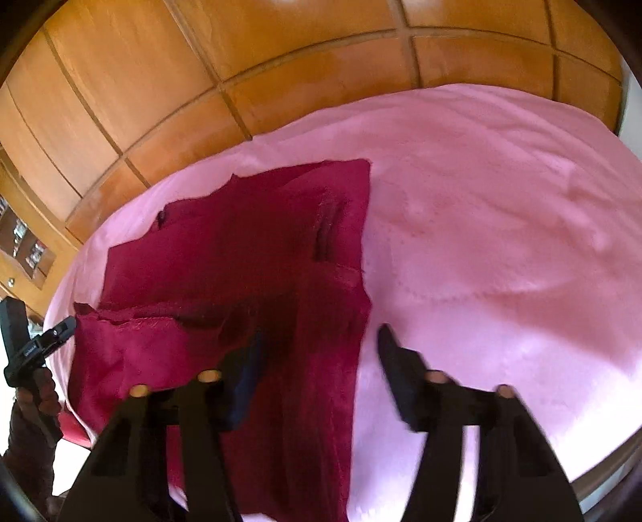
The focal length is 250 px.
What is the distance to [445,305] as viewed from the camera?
5.93 inches

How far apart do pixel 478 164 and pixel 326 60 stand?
35.0cm

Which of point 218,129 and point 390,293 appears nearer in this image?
point 390,293

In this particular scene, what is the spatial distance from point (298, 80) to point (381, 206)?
14.54 inches

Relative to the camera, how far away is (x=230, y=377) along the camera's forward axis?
2.99 inches

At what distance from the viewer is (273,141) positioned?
369 millimetres

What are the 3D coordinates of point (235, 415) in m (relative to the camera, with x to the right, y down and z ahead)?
(-0.028, 0.048, 0.067)

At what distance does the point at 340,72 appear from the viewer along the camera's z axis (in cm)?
36.4

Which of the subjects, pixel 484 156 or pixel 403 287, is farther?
pixel 484 156

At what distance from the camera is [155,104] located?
38.2 cm

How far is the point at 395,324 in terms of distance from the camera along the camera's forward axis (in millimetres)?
158

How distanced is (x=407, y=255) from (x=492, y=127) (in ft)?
0.839

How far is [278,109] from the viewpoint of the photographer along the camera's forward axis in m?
0.437

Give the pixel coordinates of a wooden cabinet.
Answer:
(24, 249)

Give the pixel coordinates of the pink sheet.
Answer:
(502, 241)

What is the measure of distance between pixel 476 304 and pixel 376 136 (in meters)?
0.248

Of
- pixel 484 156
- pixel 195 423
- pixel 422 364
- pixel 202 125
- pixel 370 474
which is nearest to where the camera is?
pixel 195 423

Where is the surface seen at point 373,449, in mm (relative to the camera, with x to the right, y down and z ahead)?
(33, 110, 119)

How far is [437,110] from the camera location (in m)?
0.287
